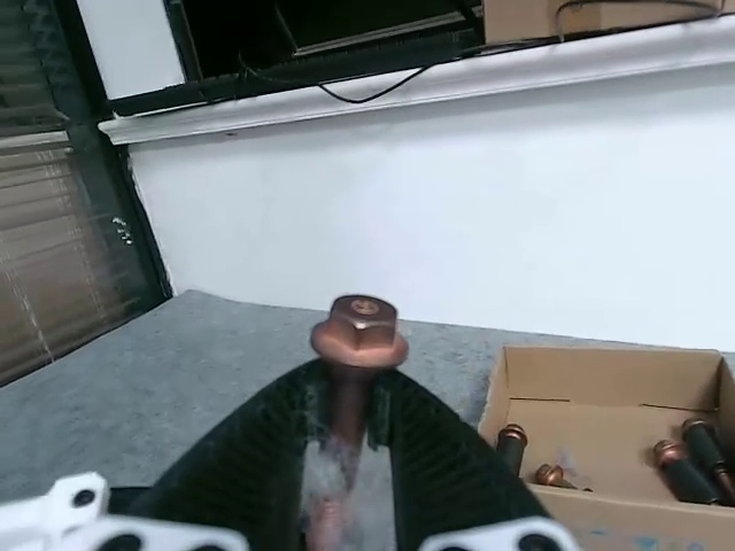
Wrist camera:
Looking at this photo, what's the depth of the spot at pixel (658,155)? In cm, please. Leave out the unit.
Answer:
41.8
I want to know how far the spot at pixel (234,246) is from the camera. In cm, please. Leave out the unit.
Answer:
70.9
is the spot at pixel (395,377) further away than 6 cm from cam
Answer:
Yes
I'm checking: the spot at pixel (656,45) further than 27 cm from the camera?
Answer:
Yes
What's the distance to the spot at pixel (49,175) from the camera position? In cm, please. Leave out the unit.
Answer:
70.7
